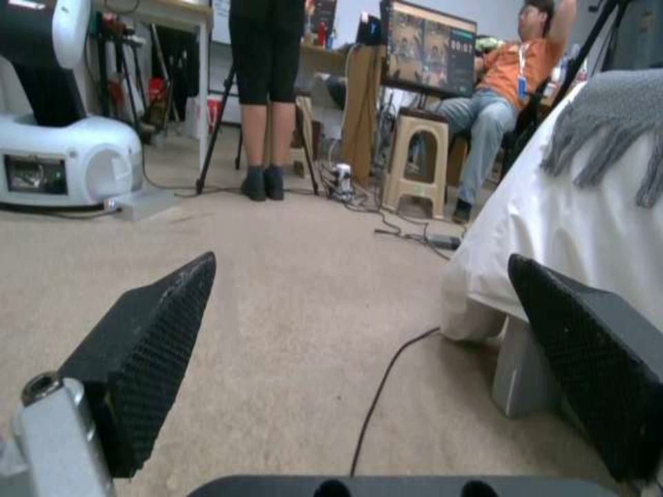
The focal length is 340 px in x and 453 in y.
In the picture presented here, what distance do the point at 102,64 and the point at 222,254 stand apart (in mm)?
1481

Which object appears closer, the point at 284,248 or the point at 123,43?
the point at 284,248

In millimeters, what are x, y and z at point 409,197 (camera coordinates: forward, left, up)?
(2020, -455, 227)

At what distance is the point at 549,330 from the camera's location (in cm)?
10.5

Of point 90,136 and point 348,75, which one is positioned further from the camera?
point 348,75

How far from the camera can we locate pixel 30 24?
3.197ft

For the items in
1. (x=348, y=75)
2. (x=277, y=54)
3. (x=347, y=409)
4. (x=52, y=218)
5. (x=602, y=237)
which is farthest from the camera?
(x=348, y=75)

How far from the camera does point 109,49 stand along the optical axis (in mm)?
2011

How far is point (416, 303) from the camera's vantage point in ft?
3.40

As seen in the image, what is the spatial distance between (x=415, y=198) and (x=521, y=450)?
4.745 feet

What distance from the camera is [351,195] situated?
1931 millimetres

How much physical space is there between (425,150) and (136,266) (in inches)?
58.06

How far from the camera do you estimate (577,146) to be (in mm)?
523

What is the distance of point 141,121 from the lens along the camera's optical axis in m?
2.24

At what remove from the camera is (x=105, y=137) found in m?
1.17

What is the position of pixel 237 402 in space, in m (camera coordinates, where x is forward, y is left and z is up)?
(0.612, 0.176, -0.210)

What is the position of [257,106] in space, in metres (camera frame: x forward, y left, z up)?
(1.536, 0.348, 0.484)

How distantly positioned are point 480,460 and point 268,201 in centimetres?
130.0

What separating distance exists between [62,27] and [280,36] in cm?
78.3

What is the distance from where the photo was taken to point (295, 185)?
2025mm

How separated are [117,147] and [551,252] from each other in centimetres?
132.5

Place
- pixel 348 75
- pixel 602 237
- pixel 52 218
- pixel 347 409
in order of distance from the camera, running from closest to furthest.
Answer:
pixel 602 237 < pixel 347 409 < pixel 52 218 < pixel 348 75

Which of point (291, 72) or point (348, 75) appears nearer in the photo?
point (291, 72)
